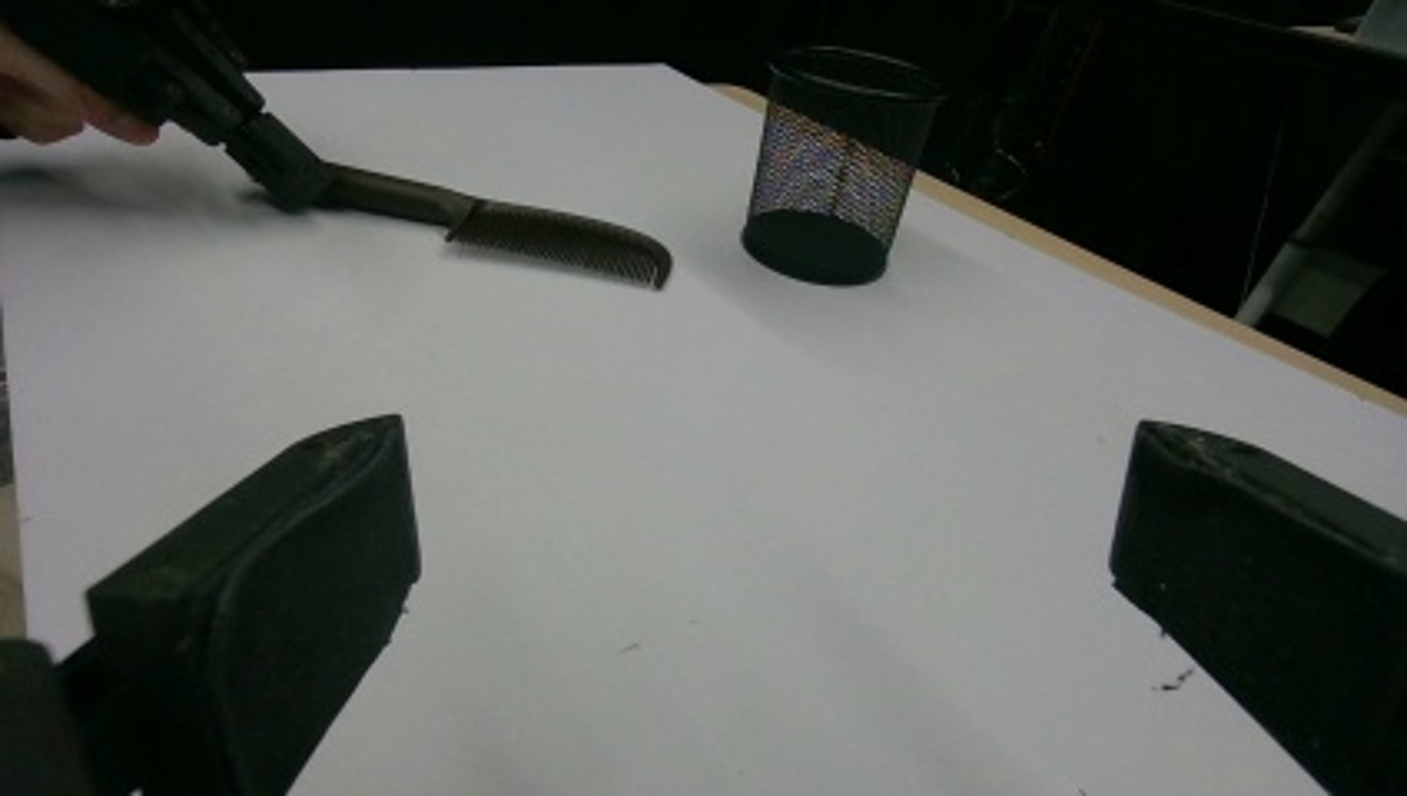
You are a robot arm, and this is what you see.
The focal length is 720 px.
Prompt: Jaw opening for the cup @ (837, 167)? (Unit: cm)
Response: About 7.5 cm across.

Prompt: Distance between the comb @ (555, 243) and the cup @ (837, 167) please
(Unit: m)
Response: About 0.141 m.

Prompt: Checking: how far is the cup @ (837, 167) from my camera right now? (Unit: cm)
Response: Roughly 34.1 cm.

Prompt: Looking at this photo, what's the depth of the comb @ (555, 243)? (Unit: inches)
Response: The camera is 14.1 in from the comb @ (555, 243).

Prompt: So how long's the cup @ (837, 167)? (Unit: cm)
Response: close to 12.3 cm

